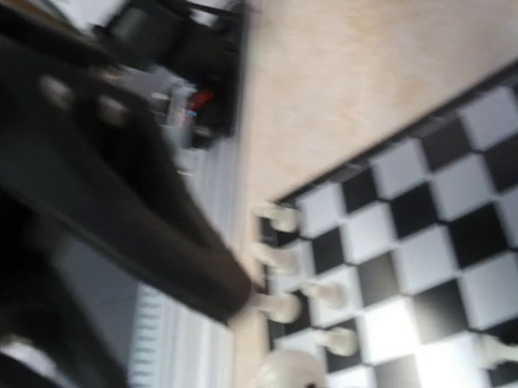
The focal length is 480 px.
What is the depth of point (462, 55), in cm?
31.4
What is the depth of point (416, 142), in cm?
29.3
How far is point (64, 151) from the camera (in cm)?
8.5
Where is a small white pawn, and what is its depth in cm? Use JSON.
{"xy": [340, 340], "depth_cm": 25.8}
